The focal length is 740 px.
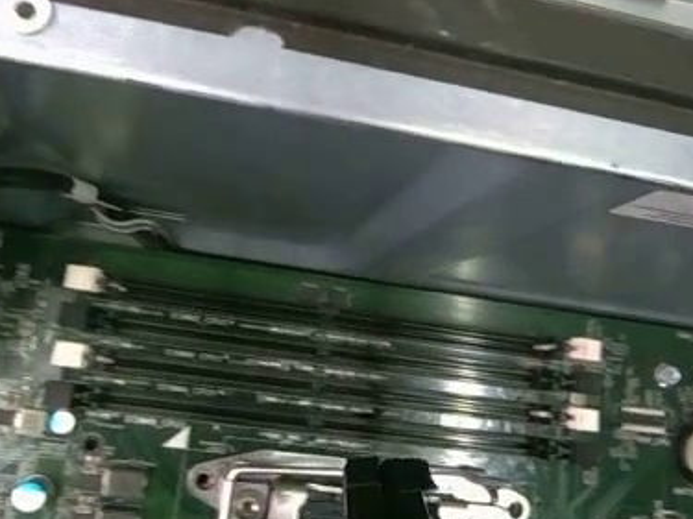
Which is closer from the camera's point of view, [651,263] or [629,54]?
[629,54]

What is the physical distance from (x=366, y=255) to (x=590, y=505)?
0.364ft

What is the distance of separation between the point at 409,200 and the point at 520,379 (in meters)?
0.11

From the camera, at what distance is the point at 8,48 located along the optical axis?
2.74 inches

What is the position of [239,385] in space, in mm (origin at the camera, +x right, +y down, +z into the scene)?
(-31, 36, 214)

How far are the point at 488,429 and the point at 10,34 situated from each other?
19.1 cm

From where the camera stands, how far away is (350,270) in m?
0.22

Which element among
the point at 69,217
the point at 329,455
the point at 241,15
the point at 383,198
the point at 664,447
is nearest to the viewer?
the point at 241,15

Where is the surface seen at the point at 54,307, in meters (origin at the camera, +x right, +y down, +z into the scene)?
(-0.082, 0.013, 0.206)

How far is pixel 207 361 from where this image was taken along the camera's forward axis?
213 millimetres

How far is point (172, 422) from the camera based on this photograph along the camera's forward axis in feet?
0.69

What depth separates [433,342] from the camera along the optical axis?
229 mm

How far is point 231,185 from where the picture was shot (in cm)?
15.6

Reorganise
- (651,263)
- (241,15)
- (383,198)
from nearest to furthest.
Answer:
(241,15) < (383,198) < (651,263)

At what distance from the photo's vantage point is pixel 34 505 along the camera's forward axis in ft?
0.63

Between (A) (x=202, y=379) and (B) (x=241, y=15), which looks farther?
(A) (x=202, y=379)

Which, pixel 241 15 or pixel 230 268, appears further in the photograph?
pixel 230 268

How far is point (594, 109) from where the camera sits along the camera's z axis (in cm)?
8.3

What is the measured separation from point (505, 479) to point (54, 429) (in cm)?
13.2

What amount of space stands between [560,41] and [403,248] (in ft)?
0.35

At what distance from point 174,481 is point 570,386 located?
0.12m

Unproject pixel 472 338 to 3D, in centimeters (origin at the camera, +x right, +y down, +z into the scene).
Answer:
(3.9, 2.4, 23.2)

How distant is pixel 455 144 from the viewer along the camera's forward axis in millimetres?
80
